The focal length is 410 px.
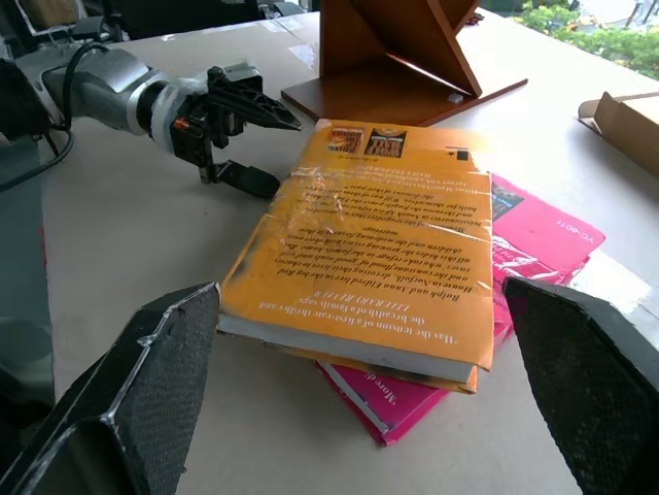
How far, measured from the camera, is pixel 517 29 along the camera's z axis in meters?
0.697

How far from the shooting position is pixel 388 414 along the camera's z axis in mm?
215

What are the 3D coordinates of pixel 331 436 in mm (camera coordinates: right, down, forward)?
(4, 102, 218)

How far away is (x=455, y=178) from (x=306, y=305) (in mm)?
147

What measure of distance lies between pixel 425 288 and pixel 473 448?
86 millimetres

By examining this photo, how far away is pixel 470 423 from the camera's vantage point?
0.712 ft

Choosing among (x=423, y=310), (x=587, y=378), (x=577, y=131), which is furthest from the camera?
(x=577, y=131)

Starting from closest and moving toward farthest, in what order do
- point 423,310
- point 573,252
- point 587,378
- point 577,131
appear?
point 587,378 < point 423,310 < point 573,252 < point 577,131

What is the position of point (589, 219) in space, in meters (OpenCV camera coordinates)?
(0.227, -0.024, 0.344)

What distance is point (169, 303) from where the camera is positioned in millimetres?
82

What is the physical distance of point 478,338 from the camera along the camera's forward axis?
0.202 meters

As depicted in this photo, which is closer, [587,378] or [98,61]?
[587,378]

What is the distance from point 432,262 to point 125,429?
19.7 centimetres

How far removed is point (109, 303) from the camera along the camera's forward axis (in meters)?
0.294

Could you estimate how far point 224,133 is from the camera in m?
0.345

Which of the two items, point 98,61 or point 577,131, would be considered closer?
point 98,61

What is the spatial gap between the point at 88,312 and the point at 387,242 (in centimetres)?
21.9

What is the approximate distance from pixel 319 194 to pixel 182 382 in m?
0.226

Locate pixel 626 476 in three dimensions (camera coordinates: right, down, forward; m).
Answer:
(0.047, 0.036, 0.062)

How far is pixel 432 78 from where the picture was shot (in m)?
0.539

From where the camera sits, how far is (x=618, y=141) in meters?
0.436

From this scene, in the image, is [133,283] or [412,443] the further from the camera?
[133,283]

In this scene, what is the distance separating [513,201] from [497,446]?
18.9 centimetres
